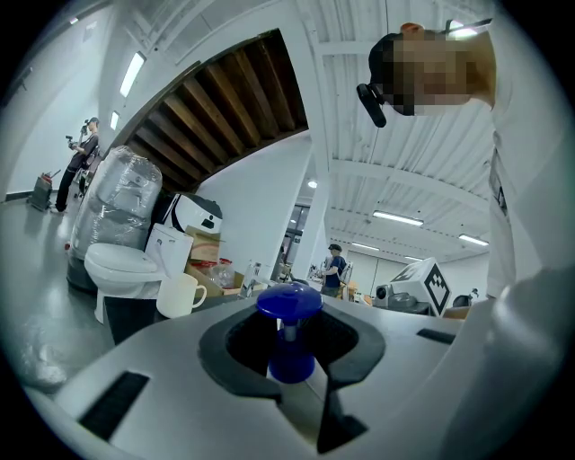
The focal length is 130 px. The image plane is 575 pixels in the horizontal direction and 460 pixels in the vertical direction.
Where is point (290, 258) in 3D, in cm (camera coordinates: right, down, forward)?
(13.6, 127.2, 586.8)

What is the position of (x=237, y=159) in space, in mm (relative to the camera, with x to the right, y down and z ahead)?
(-710, -998, 1744)

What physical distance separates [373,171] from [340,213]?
1966 millimetres

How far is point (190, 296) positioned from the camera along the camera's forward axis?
0.258 m

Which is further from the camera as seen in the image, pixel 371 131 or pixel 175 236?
pixel 371 131

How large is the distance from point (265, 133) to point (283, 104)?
0.460 metres

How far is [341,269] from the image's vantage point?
7.469 feet

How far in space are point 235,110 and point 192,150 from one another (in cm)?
79.7

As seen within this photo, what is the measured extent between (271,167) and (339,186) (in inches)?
68.86

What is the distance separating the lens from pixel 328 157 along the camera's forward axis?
185.9 centimetres

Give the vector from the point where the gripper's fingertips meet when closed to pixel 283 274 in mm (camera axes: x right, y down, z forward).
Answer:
(-84, 783, 2327)

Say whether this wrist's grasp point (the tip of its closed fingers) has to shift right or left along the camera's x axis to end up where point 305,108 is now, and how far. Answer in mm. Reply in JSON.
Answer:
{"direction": "right", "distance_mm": 195}

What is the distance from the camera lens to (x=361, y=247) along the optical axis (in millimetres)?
4628

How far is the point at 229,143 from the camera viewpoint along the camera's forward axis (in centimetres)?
152.4

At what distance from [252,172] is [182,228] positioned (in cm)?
114.2

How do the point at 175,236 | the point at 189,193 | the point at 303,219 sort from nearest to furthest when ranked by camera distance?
the point at 175,236 < the point at 189,193 < the point at 303,219

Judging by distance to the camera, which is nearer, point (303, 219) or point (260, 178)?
point (260, 178)

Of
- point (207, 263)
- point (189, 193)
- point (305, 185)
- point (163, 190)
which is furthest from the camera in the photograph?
point (305, 185)

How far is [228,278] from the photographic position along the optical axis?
1.223 m

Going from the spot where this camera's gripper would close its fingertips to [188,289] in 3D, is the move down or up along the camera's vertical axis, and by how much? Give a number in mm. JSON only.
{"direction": "down", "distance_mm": 82}

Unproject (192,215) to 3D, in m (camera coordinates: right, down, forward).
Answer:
(-0.896, -0.135, 1.129)

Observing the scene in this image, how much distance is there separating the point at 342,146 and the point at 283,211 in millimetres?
1457

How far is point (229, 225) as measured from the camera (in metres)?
1.553

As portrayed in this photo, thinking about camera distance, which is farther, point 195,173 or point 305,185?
point 305,185

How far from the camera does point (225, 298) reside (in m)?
0.469

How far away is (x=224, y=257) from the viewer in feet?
4.732

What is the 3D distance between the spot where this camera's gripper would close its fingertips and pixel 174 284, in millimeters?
280
